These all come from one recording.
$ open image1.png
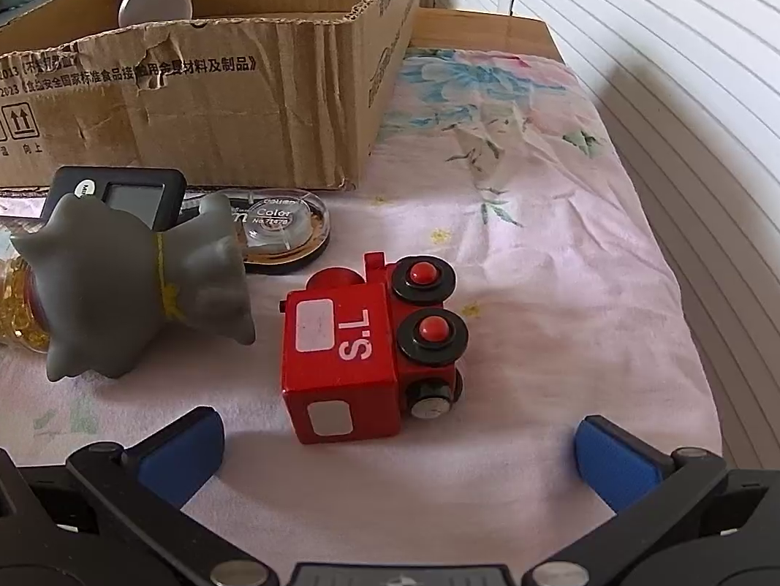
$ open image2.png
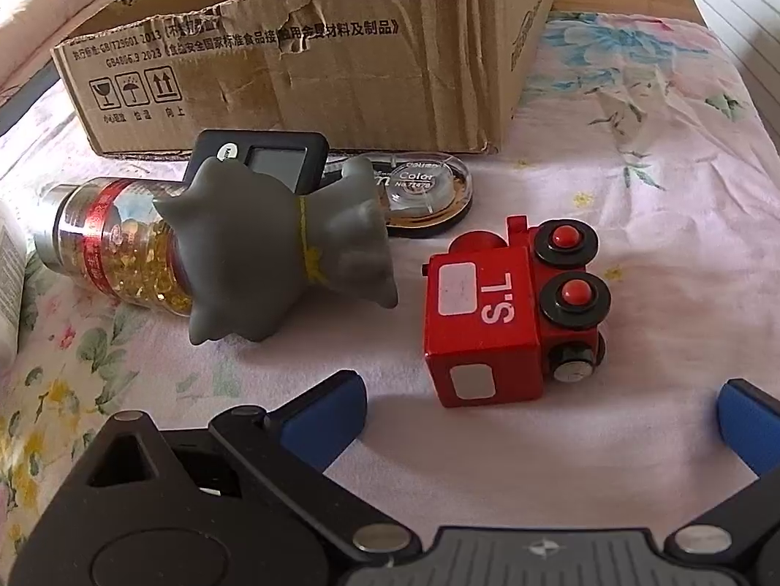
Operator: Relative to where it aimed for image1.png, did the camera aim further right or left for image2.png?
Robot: left
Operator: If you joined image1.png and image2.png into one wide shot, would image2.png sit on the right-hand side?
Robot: no
